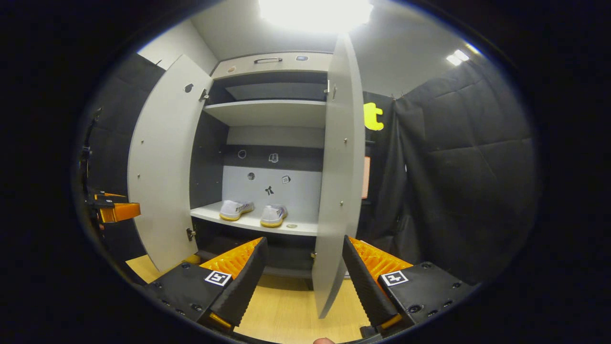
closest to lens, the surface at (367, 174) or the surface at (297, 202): the surface at (297, 202)
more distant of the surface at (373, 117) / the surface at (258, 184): the surface at (373, 117)
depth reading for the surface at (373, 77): 1025 millimeters
